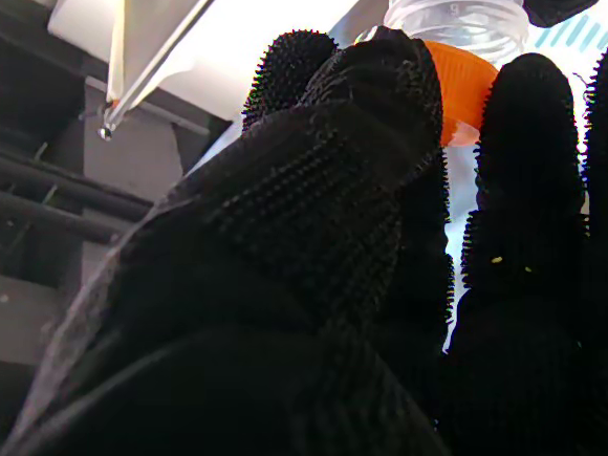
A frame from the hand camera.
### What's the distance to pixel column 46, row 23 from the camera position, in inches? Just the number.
136.6

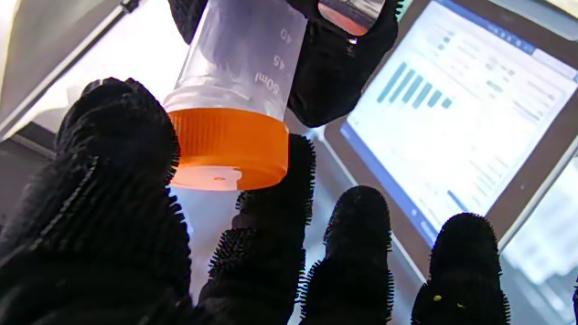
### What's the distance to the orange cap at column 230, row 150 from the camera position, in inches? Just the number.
4.9

